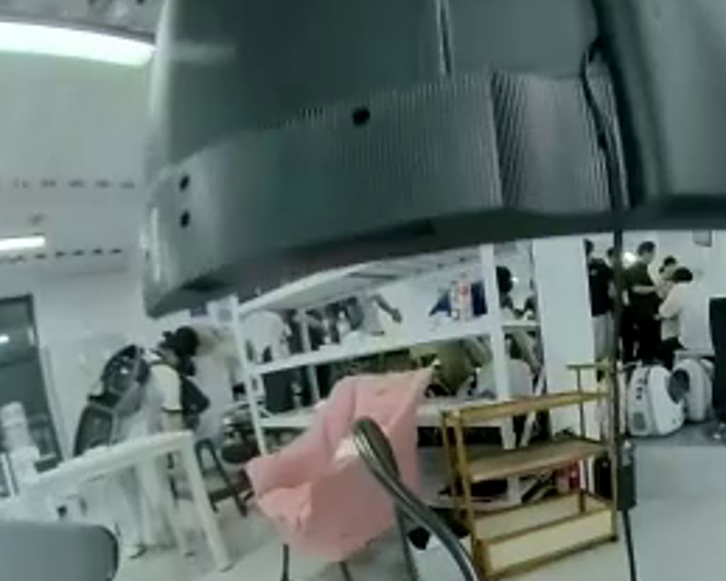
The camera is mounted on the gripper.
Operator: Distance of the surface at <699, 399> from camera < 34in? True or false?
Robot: False.
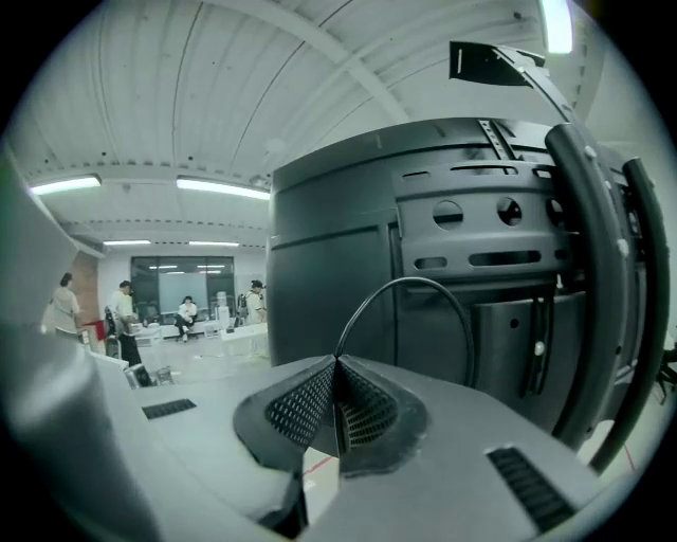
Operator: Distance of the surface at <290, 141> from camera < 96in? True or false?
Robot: True.
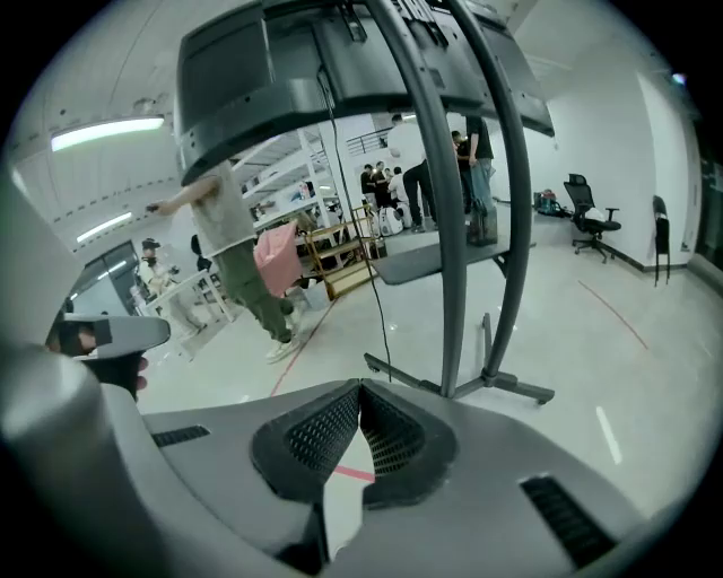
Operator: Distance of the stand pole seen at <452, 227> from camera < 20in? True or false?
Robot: True.
